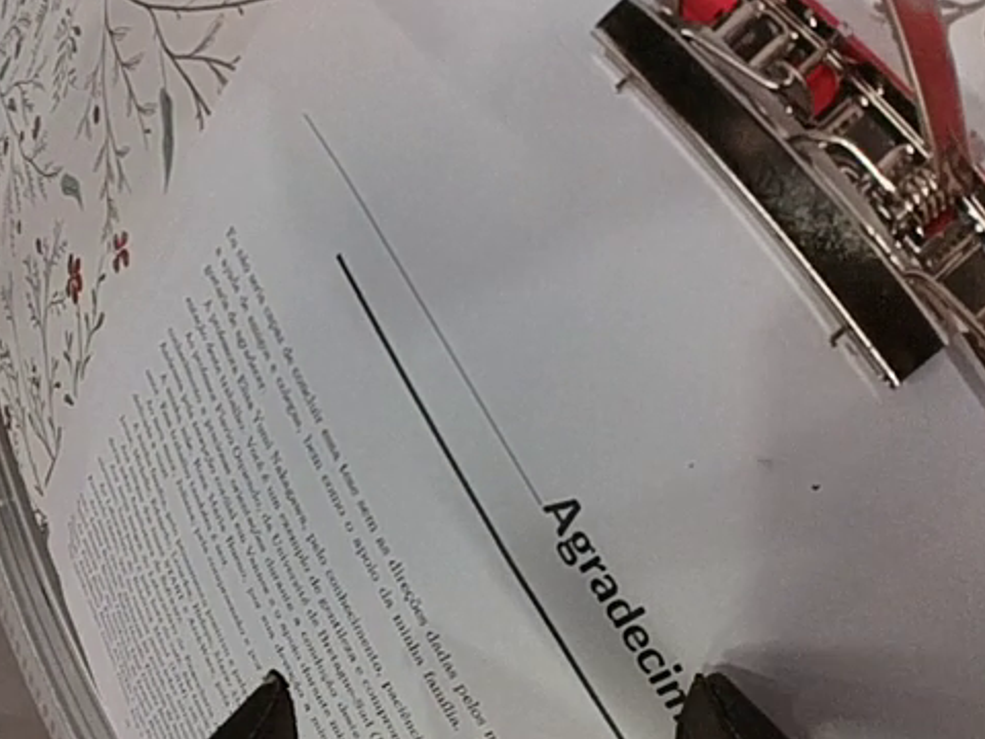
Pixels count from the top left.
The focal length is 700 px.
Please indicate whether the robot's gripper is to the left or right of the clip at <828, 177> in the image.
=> left
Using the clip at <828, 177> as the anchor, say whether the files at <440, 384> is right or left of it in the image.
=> left
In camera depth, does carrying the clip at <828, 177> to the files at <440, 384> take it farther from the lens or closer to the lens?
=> farther
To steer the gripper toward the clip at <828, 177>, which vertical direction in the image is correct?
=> up
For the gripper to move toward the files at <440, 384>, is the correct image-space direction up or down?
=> up
